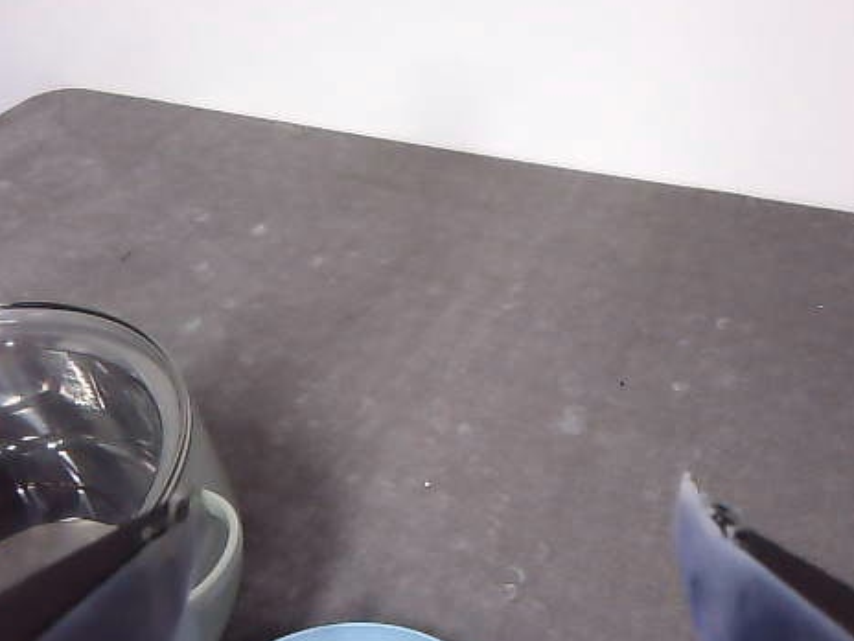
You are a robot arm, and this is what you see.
the lid along-axis offset from fingertips (cm) = 32.3
side shift to align with the lid (cm) = 20.8 left
